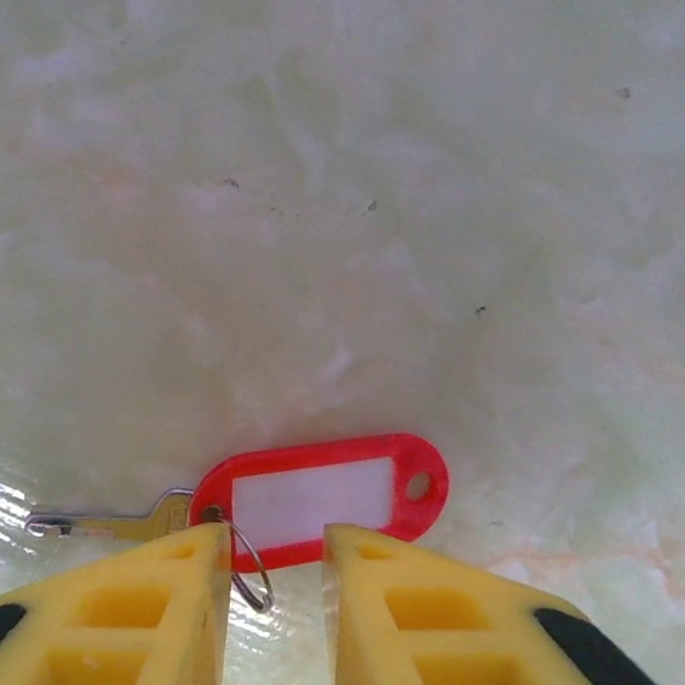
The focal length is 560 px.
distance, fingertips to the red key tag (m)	0.007
